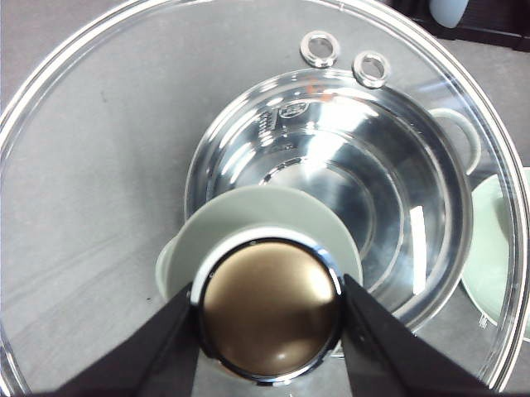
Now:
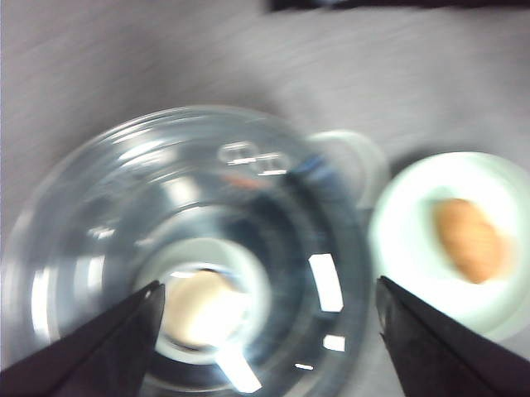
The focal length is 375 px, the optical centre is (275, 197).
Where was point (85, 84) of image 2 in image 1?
[242, 57]
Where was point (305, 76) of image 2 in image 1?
[418, 81]
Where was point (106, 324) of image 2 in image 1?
on the gripper
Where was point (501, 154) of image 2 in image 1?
out of view
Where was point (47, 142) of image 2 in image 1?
[205, 94]
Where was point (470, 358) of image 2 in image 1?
on the gripper
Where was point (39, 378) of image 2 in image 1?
on the gripper
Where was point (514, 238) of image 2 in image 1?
out of view
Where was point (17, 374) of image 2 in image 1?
on the gripper
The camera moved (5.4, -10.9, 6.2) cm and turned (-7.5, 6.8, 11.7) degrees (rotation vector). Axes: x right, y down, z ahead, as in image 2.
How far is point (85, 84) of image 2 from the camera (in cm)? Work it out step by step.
Same point in image 1: (242, 57)
Lens distortion: small
With the camera's turn undone = (242, 57) rotated by (7.5, -6.8, -11.7) degrees = (158, 10)
Parallax in y = 10 - 84 = -74 px
Pixels from centre = 10 - 197 = -187 px
Depth = (focal length * move down - pixels from centre * move ahead) / parallax = (375 * (-10.9) - (-187) * 6.2) / (-74) = (-4087.5 - (-1159.4)) / (-74) = -2928.1 / (-74) = 39.6 cm
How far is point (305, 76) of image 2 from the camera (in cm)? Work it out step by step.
Same point in image 1: (418, 81)
Lens distortion: small
With the camera's turn undone = (418, 81) rotated by (7.5, -6.8, -11.7) degrees = (344, 7)
Parallax in y = 7 - 76 = -69 px
Pixels from centre = 7 - 197 = -190 px
Depth = (focal length * move down - pixels from centre * move ahead) / parallax = (375 * (-10.9) - (-190) * 6.2) / (-69) = (-4087.5 - (-1178)) / (-69) = -2909.5 / (-69) = 42.2 cm
